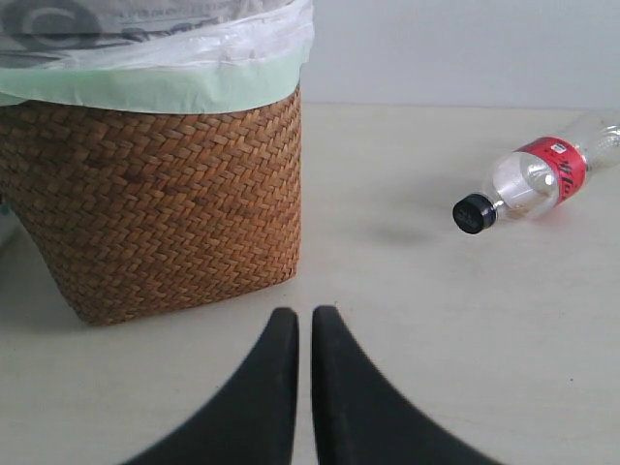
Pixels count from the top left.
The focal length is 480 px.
If you measured from the camera, would the spot at 206,230 or the spot at 437,229 be closer?
A: the spot at 437,229
B: the spot at 206,230
B
If you measured from the camera, would the wastebasket at 165,203 or the spot at 475,213 be closer?
A: the spot at 475,213
B: the wastebasket at 165,203
B
If you measured from the camera, would the spot at 256,269 or the spot at 479,45 be closer?
A: the spot at 479,45
B: the spot at 256,269
B
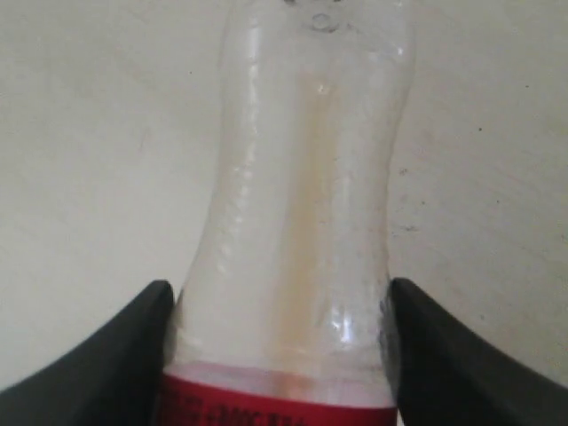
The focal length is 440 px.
If you measured from the camera, would the spot at 191,71 or the spot at 445,67 be closer?
A: the spot at 445,67
B: the spot at 191,71
A
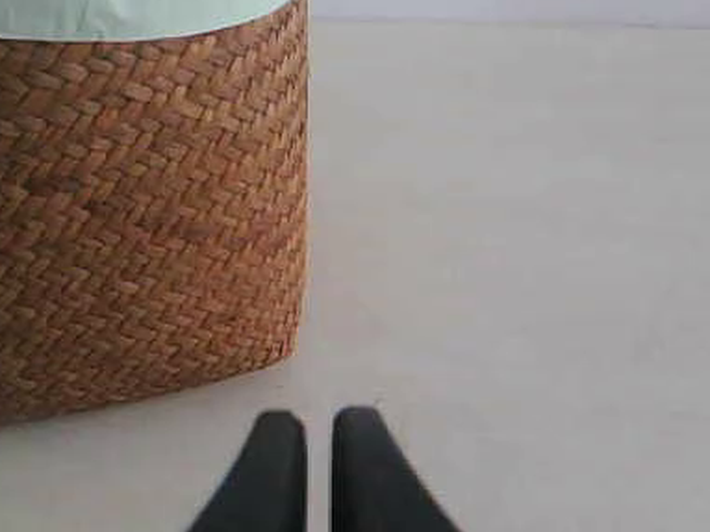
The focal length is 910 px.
If you measured from the camera, would the spot at 462,212 or the wastebasket at 50,228 be closer?
A: the spot at 462,212
B: the wastebasket at 50,228
B
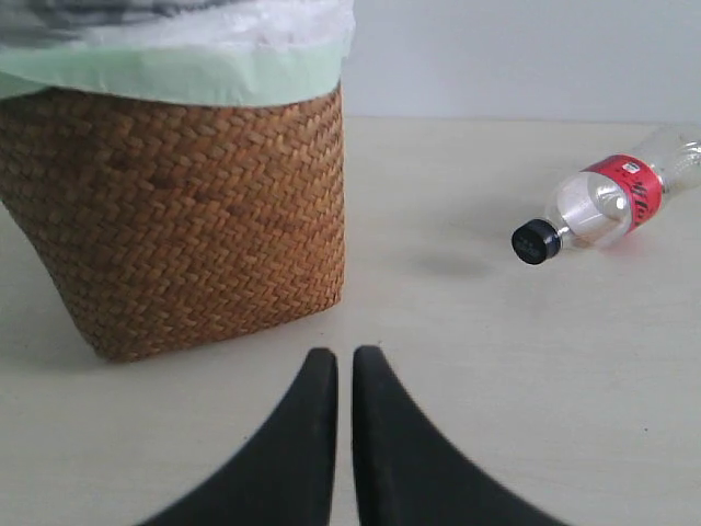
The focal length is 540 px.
If you measured from the camera, would the spot at 105,359 or the wastebasket at 176,209 be closer?
A: the spot at 105,359
B: the wastebasket at 176,209
B
